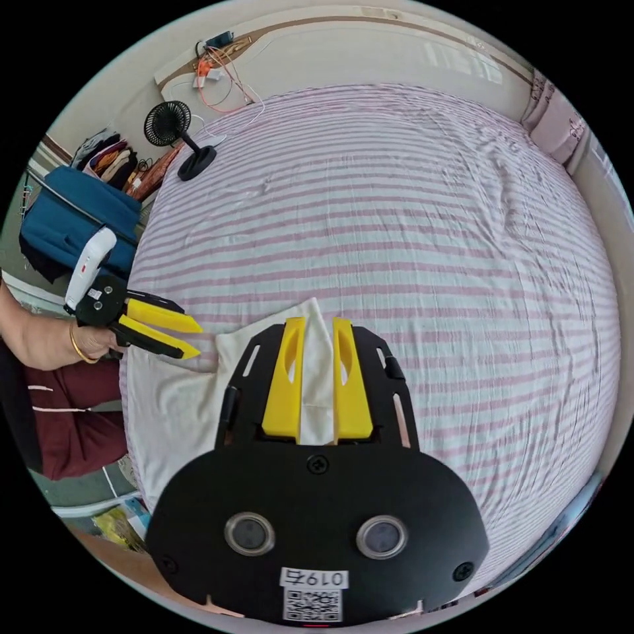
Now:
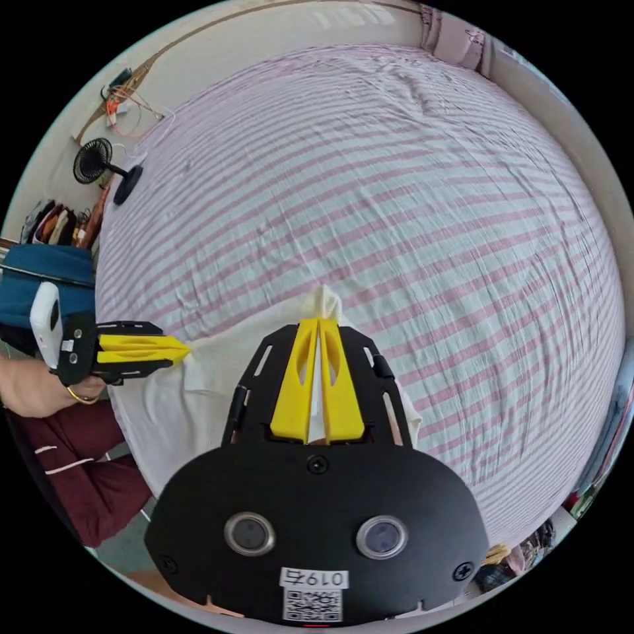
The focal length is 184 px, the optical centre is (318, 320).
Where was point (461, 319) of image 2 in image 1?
[437, 450]
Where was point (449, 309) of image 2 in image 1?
[432, 441]
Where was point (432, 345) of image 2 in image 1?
hidden
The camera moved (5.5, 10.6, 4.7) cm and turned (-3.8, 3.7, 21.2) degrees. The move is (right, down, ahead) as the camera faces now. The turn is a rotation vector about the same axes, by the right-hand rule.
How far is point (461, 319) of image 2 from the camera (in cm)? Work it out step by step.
Same point in image 1: (437, 450)
Lens distortion: too large to triangulate
Estimated depth ≈ 17.5 cm
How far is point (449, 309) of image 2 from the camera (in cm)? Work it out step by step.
Same point in image 1: (432, 441)
Lens distortion: too large to triangulate
Estimated depth ≈ 17.9 cm
